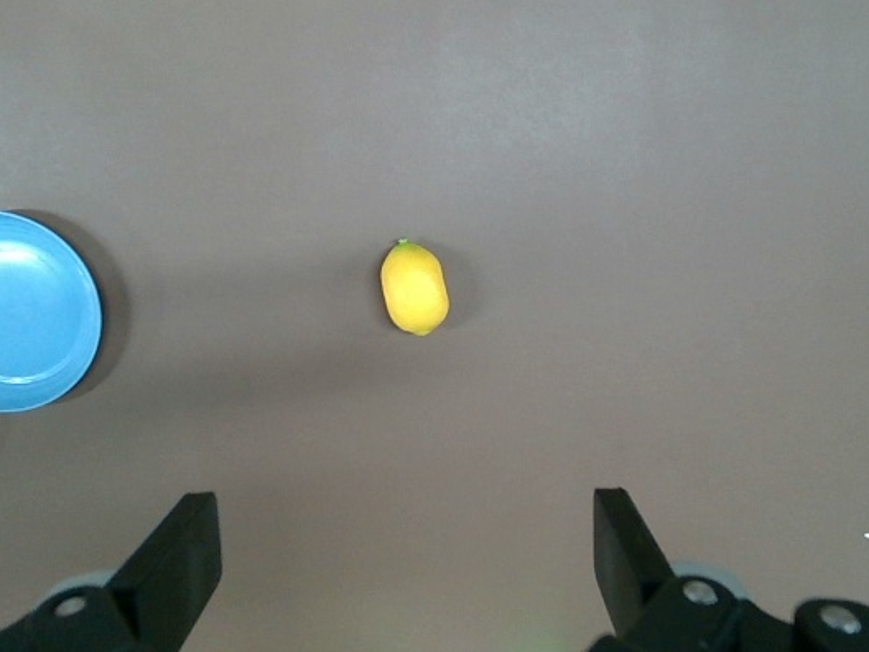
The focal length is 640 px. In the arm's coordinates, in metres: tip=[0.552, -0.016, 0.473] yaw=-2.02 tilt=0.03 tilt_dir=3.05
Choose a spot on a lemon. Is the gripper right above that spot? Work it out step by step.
Lemon: at (410, 272)
Where the gripper would land: (429, 266)
Gap right in the image ≈ -0.019 m
Gap up in the image ≈ -0.005 m
Image right, in the arm's axes = (cos(yaw), sin(yaw)) = (cos(-2.02), sin(-2.02)) = (-0.434, -0.901)
Image up, in the arm's axes = (-sin(yaw), cos(yaw)) = (0.901, -0.434)
Move = gap right × image right + gap up × image up = -0.019 × (-0.434, -0.901) + (-0.005) × (0.901, -0.434) = (0.004, 0.019) m
Target = tip + move = (0.552, -0.016) + (0.004, 0.019) = (0.556, 0.003) m
Length of the move = √(0.004² + 0.019²) = 0.019 m
Lined up (within 0.02 m)? 0.019 < 0.02, so yes
